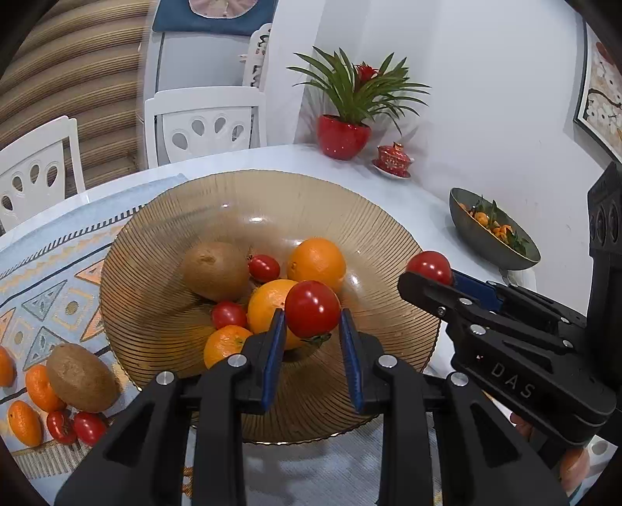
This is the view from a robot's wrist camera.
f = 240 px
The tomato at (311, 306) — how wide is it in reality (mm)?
It measures about 26 mm.

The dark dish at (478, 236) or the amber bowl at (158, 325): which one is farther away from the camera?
Farther: the dark dish

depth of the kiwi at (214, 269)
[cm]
Around 17.3 cm.

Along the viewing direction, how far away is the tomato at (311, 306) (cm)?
The camera is 10.7 cm from the tomato at (311, 306).

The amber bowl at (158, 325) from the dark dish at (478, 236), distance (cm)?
That's roughly 48.2 cm.

